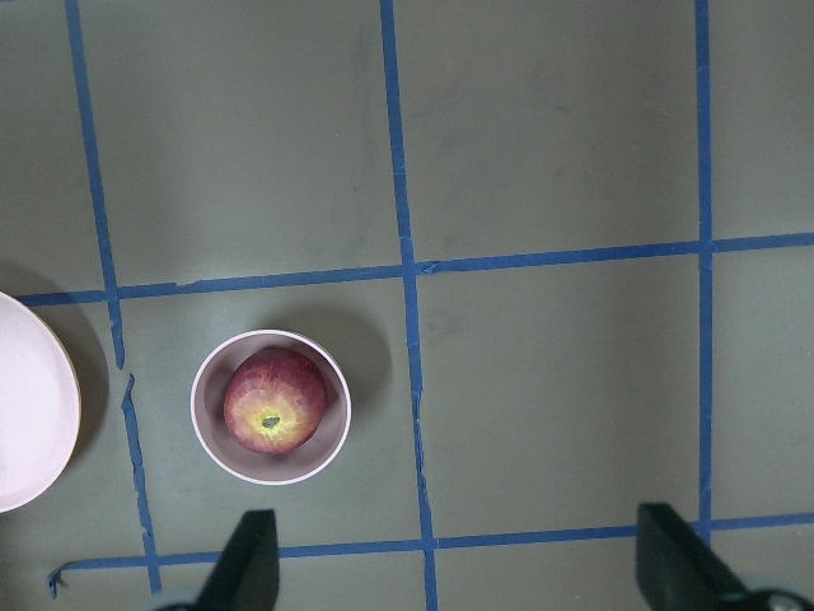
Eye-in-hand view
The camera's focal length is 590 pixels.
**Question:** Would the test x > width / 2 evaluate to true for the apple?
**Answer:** no

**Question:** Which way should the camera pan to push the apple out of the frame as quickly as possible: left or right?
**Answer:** right

